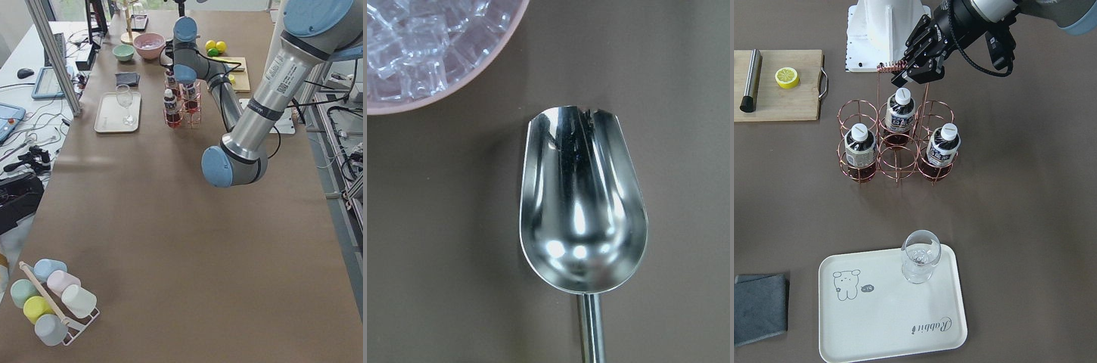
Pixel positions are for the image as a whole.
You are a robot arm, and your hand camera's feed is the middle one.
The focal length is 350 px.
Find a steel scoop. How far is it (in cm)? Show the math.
Position in the image: (582, 211)
Opposite edges: (519, 234), (647, 234)
Size in pixels = 647 - 519 = 128 px
True size ~ 9.8 cm
Depth = focal length * true size / size in pixels = 350 * 9.8 / 128 = 26.8 cm
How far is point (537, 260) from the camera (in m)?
0.270
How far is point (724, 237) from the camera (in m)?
0.305
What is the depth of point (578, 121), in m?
0.285
